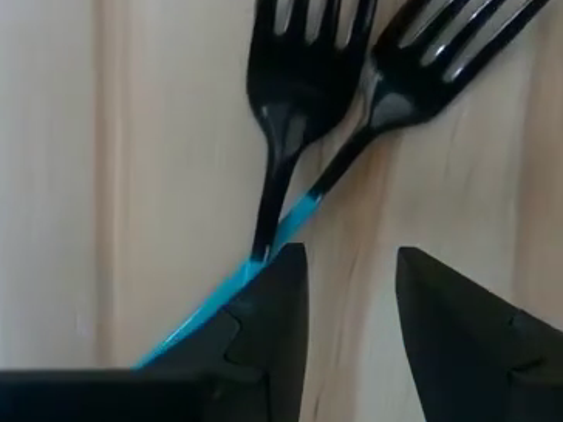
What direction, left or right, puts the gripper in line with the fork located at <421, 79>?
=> right
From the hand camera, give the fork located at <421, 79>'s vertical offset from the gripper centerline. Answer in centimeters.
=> 3.8 cm up
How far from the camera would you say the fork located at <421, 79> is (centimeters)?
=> 11.0 cm
